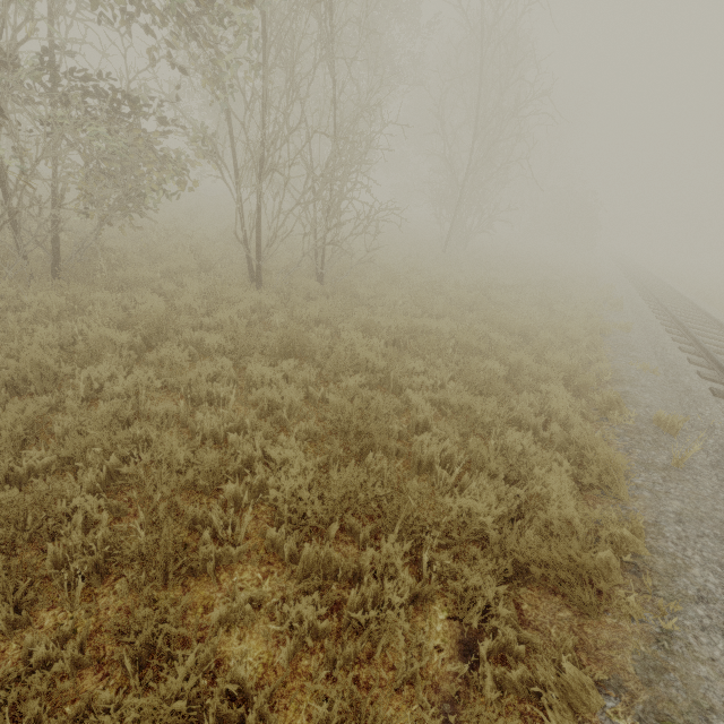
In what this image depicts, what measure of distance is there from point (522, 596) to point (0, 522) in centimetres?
427

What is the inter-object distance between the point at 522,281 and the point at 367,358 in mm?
11478

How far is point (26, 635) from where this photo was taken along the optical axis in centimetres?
222

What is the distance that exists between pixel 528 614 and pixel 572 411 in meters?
4.02

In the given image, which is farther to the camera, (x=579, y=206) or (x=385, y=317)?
(x=579, y=206)

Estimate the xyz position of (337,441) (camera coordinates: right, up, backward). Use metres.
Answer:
(-0.28, -0.90, -4.11)

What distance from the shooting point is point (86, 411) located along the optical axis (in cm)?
405

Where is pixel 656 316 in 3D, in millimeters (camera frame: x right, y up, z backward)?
(10144, 1577, -12461)

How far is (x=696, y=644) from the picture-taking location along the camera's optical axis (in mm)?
2629

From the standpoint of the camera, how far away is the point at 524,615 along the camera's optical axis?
3090mm

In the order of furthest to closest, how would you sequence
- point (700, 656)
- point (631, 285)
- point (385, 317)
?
point (631, 285)
point (385, 317)
point (700, 656)

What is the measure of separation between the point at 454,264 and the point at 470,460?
13044 mm

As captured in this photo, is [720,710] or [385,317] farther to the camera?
[385,317]

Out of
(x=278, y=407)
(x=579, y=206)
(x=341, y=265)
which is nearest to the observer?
(x=278, y=407)

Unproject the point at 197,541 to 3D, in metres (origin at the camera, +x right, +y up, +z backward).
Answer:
(-1.46, -1.59, -3.21)

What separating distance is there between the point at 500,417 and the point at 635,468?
1.68m

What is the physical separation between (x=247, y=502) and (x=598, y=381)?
702cm

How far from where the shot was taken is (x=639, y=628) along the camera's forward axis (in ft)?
9.14

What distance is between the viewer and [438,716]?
2.43m

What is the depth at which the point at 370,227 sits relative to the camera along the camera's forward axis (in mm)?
23531

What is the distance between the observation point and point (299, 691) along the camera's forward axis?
241cm

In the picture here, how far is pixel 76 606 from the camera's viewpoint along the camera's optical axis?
2613 millimetres

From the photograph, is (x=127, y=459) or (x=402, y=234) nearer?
(x=127, y=459)
